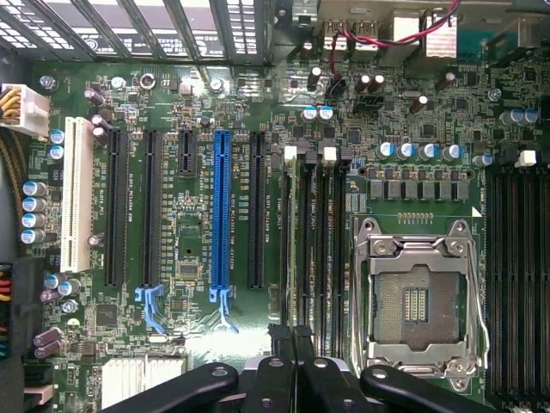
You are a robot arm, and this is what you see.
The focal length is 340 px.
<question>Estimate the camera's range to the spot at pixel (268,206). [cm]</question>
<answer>20.1 centimetres</answer>
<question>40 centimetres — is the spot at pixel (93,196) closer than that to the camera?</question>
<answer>yes</answer>
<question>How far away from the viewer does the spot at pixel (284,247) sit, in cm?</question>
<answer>20.0 centimetres</answer>
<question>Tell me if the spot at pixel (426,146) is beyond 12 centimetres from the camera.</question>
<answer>yes</answer>
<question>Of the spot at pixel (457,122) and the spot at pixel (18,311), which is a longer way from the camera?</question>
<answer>the spot at pixel (457,122)</answer>
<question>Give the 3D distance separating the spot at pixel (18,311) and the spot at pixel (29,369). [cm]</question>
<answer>4.1 centimetres</answer>
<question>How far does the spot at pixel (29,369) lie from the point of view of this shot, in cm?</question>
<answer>19.1 centimetres</answer>
